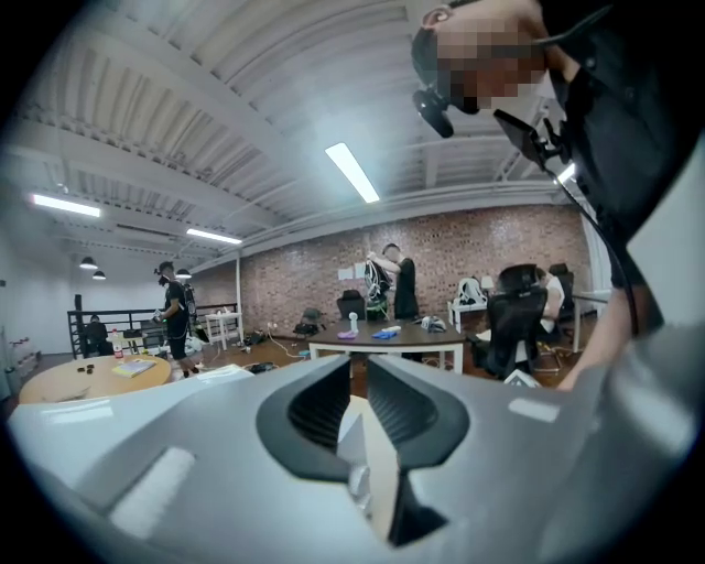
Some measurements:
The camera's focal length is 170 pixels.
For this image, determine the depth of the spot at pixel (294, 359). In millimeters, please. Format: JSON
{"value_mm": 2419}
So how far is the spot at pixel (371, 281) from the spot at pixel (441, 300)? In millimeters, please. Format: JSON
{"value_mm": 1728}
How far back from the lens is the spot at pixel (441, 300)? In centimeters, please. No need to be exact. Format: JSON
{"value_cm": 269}
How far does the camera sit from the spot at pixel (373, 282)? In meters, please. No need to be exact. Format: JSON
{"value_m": 1.65}
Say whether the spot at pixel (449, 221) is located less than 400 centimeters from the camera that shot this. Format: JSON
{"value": true}
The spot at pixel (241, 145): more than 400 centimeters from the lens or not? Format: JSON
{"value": false}
